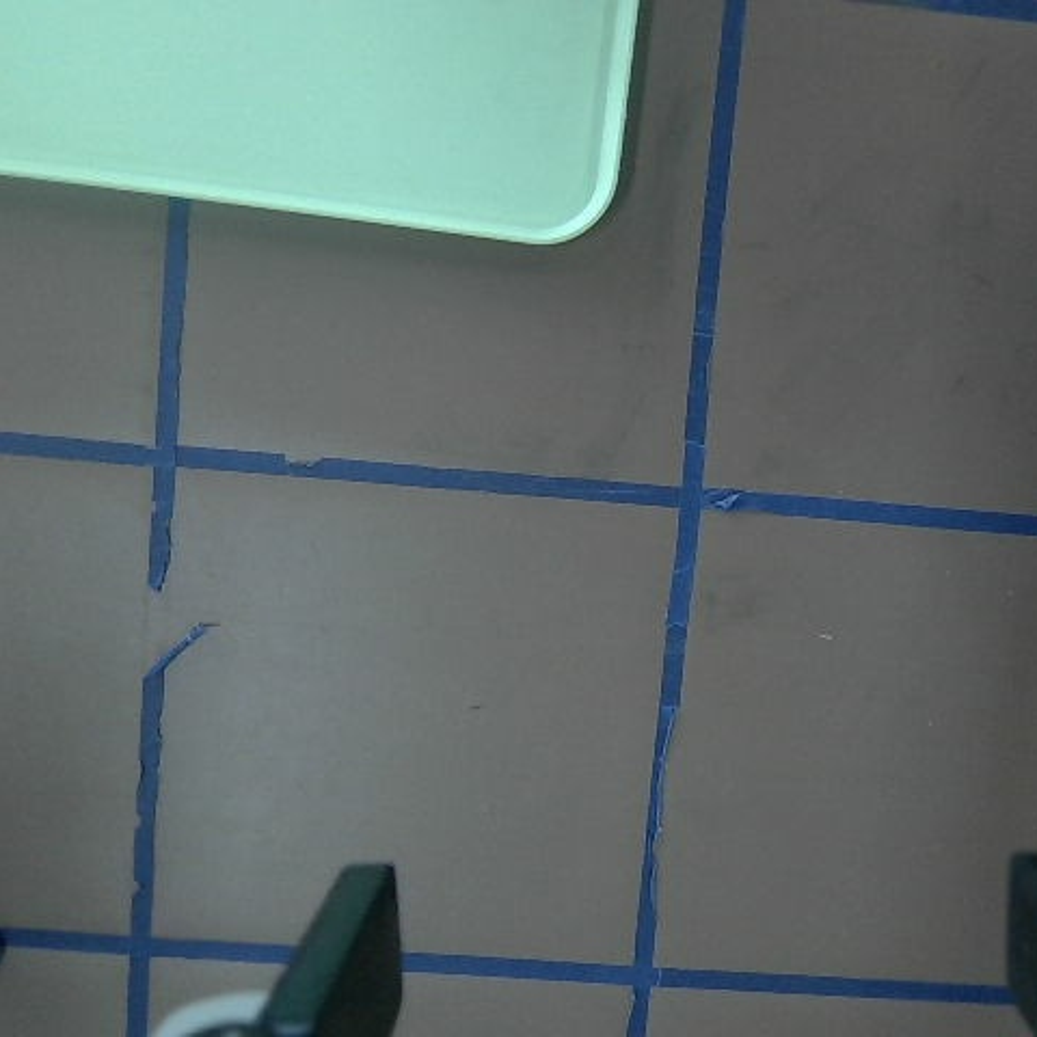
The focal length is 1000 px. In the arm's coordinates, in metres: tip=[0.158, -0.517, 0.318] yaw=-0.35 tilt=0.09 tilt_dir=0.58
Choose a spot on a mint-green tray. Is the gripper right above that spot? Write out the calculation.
Mint-green tray: pixel (467, 117)
Going straight down, the gripper lands at: (616, 626)
Offset right in the picture ≈ -0.062 m
Offset up in the picture ≈ 0.233 m
Picture right, in the arm's axes = (cos(yaw), sin(yaw)) = (cos(-0.35), sin(-0.35)) = (0.939, -0.343)
Picture up, in the arm's axes = (-sin(yaw), cos(yaw)) = (0.343, 0.939)
Move = offset right × picture right + offset up × picture up = -0.062 × (0.939, -0.343) + 0.233 × (0.343, 0.939) = (0.022, 0.240) m
Goal = tip + move = (0.158, -0.517) + (0.022, 0.240) = (0.180, -0.277) m
Distance to move = √(0.022² + 0.240²) = 0.241 m
Lined up (within 0.02 m)? 0.241 ≥ 0.02, so no
